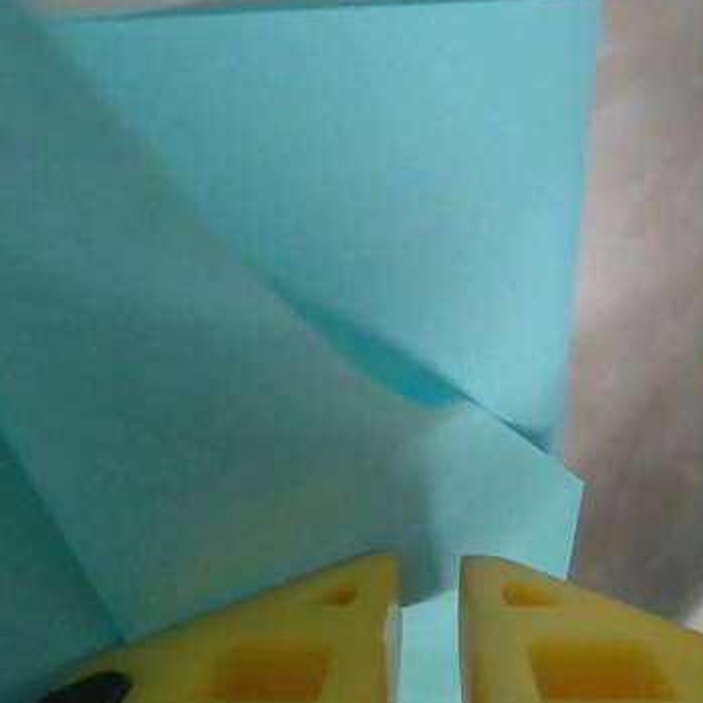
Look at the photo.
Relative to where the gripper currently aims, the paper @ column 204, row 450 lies 2cm left and 3cm up.
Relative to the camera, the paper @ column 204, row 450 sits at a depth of 7cm.
